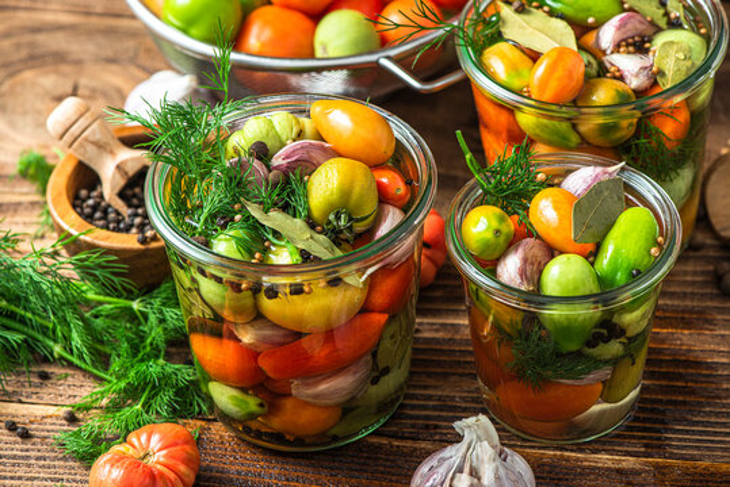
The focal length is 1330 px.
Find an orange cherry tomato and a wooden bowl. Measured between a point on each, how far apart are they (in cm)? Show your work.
Orange cherry tomato: pixel (547, 399), depth ≈ 50.0 cm
Wooden bowl: pixel (110, 241), depth ≈ 56.5 cm
Difference across the image ≈ 18.7 cm
Depth difference = 56.5 − 50.0 = 6.5 cm
Total distance = √(difference across the image² + depth difference²) = √(18.7² + 6.5²) = 19.8 cm
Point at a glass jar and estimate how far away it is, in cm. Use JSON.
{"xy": [302, 317], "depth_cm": 47.1}
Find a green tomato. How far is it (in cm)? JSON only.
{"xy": [569, 286], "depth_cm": 47.3}
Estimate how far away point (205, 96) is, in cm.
67.0
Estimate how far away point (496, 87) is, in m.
0.54
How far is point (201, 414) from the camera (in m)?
0.54
